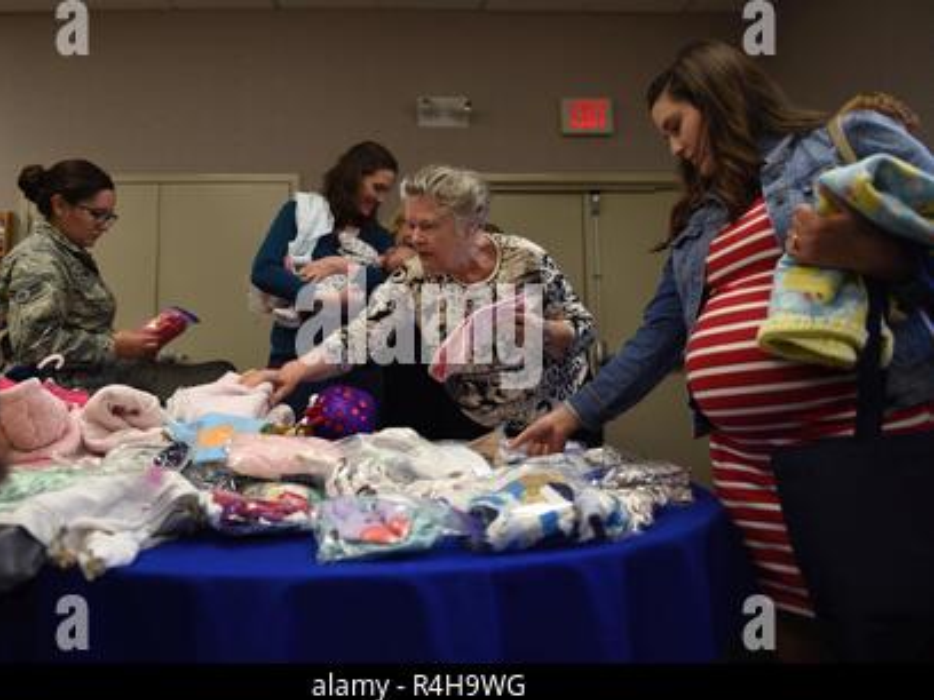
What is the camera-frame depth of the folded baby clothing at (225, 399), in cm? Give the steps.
Edges: (168, 398), (270, 394)
Physical size across the line of sight ≈ 23.1 cm
Size in the image = √((270 - 168)² + (398 - 394)²) = 102 px
Focal length ≈ 700 px
Depth = focal length · physical size / size in the image = 700 · 23.1 / 102 = 158.5 cm
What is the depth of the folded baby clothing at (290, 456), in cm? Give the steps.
Edges: (226, 455), (341, 455)
Physical size across the line of sight ≈ 17.7 cm
Size in the image = 341 - 226 = 115 px
Depth = focal length · physical size / size in the image = 700 · 17.7 / 115 = 107.7 cm
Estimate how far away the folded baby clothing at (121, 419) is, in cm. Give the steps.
Edges: (78, 418), (164, 418)
Physical size across the line of sight ≈ 16.9 cm
Size in the image = 164 - 78 = 86 px
Depth = focal length · physical size / size in the image = 700 · 16.9 / 86 = 137.6 cm
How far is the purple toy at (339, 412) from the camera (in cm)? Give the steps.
Edges: (302, 419), (377, 419)
Physical size across the line of sight ≈ 15.4 cm
Size in the image = 377 - 302 = 75 px
Depth = focal length · physical size / size in the image = 700 · 15.4 / 75 = 143.7 cm
